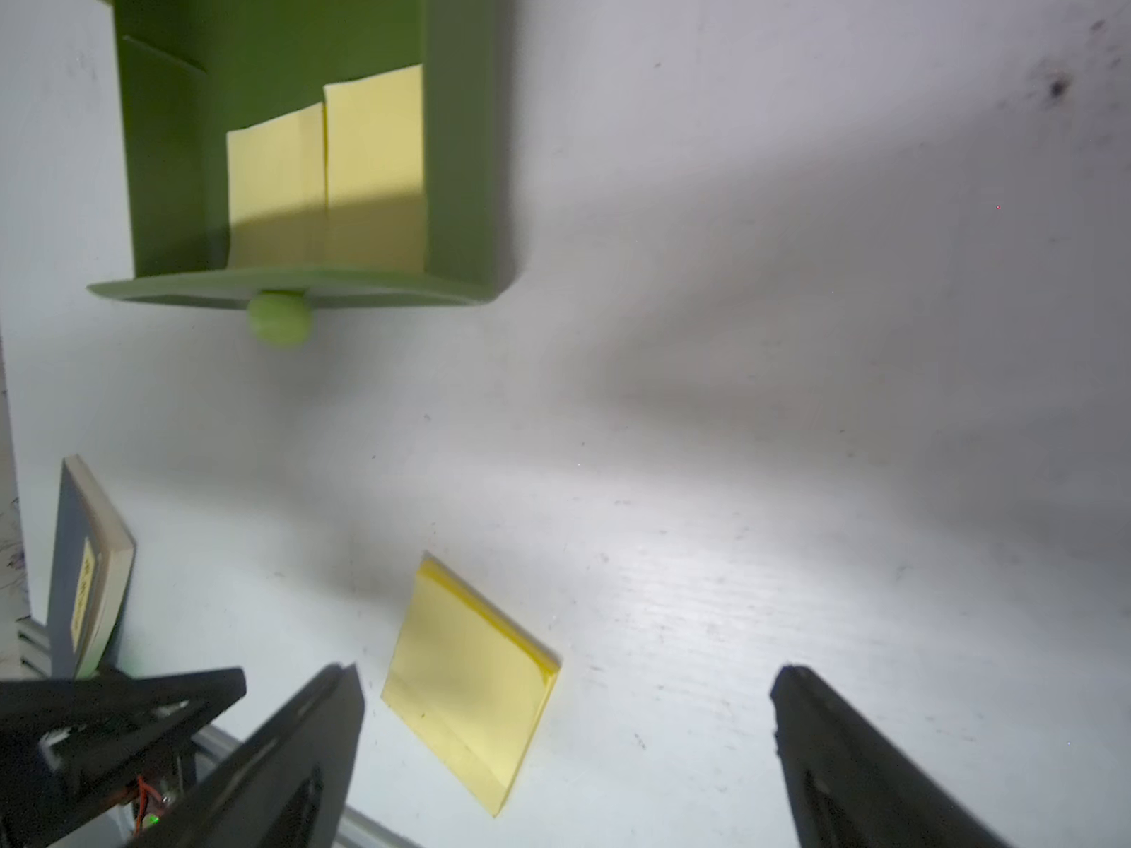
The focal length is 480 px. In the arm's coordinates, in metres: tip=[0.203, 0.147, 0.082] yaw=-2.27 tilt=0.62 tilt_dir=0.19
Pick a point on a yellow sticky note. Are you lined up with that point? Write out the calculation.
Yellow sticky note: pixel (473, 675)
Spot straight below the gripper: (667, 562)
Gap right in the picture ≈ -0.084 m
Gap up in the picture ≈ -0.063 m
Picture right, in the arm's axes = (cos(yaw), sin(yaw)) = (cos(-2.27), sin(-2.27)) = (-0.644, -0.765)
Picture up, in the arm's axes = (-sin(yaw), cos(yaw)) = (0.765, -0.644)
Move = gap right × picture right + gap up × picture up = -0.084 × (-0.644, -0.765) + (-0.063) × (0.765, -0.644) = (0.006, 0.105) m
New position = tip + move = (0.203, 0.147) + (0.006, 0.105) = (0.209, 0.252) m
Distance to move = √(0.006² + 0.105²) = 0.105 m
Lined up (within 0.02 m)? 0.105 ≥ 0.02, so no
